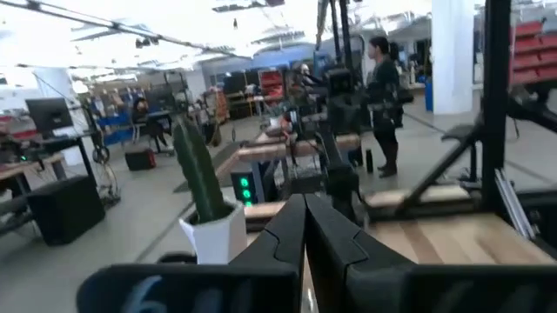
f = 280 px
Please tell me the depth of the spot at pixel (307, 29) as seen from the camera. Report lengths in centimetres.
503.8 cm.
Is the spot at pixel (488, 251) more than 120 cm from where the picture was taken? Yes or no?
No.
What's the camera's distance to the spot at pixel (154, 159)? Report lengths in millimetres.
5344 mm.
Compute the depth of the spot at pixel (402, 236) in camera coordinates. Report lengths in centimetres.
65.8 cm.
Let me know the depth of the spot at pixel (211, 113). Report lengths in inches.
208.5 in.
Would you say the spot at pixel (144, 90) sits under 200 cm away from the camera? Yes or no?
No.
